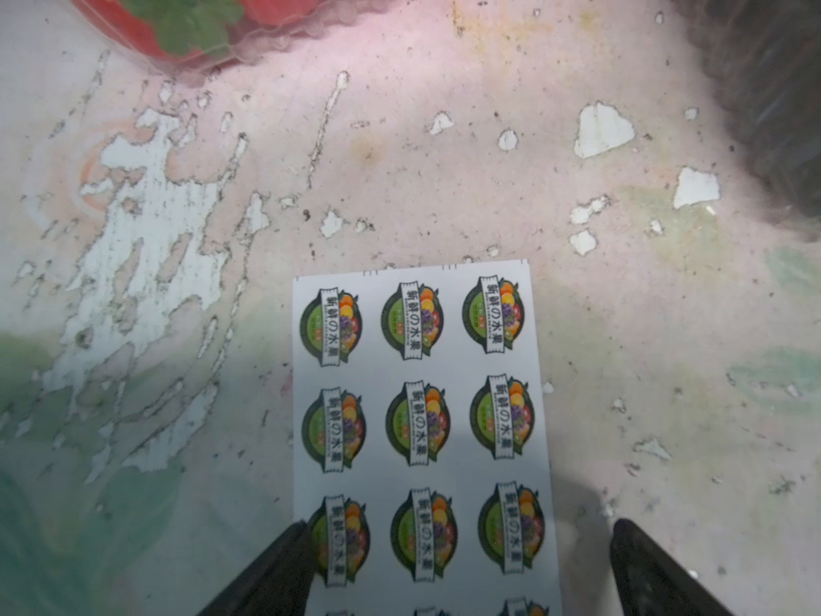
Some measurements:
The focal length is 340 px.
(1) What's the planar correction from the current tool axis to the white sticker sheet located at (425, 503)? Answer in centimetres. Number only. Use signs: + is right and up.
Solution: -1.0, +0.3
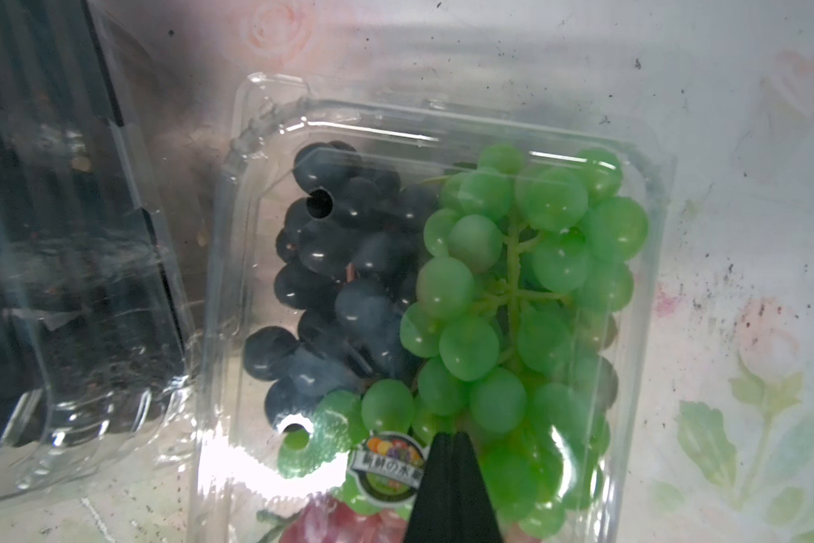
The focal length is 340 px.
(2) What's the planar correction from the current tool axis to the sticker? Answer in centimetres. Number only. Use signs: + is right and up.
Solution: -1.7, -0.6
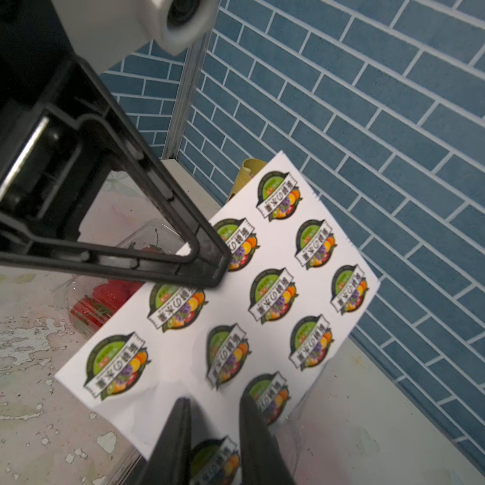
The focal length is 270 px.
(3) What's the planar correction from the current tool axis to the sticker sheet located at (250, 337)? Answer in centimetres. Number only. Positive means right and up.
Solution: +1.7, +0.9
